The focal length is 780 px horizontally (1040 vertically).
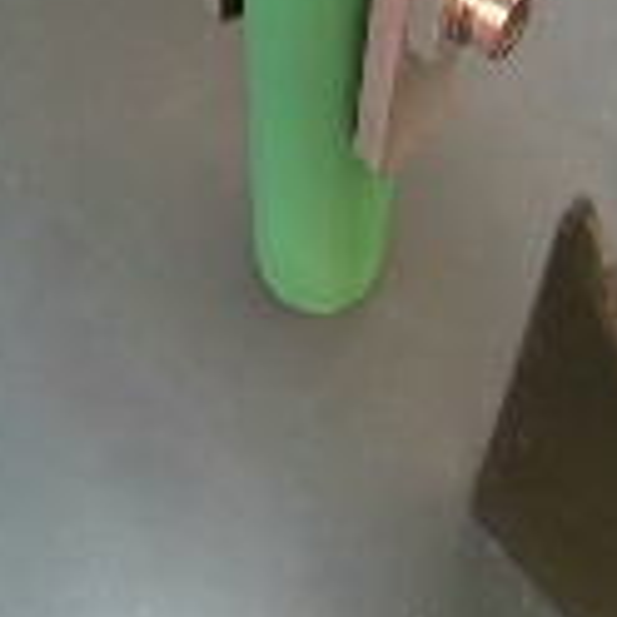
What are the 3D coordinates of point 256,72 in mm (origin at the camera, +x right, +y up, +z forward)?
(-11, 36, 155)

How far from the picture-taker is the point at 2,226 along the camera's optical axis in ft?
0.654

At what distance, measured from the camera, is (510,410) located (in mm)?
138

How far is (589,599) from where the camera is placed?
149mm

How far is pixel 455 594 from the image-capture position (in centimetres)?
16.3

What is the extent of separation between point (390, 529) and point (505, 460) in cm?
3.1

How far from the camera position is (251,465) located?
17.3cm

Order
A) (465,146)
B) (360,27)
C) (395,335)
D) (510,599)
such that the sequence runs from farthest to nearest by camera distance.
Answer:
(465,146), (395,335), (510,599), (360,27)

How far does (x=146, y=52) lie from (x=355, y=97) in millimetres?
96

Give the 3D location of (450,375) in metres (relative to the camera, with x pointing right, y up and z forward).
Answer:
(0.032, -0.011, 0.182)

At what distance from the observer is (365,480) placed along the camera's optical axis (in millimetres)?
172

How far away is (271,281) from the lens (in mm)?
188

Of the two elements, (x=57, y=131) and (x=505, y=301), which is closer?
(x=505, y=301)

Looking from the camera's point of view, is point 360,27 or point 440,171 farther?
point 440,171

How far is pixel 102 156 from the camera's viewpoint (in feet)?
0.684

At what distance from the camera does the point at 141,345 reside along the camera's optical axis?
0.607 ft

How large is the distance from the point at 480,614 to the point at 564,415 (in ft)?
0.158

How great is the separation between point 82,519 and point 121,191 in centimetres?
6.7

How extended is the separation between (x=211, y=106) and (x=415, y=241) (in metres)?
0.064

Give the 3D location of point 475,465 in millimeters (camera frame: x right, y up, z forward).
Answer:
(36, -25, 173)

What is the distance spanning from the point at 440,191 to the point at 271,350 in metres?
0.056

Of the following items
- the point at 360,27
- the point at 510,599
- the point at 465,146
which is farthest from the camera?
the point at 465,146

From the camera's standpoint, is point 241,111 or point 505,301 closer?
point 505,301
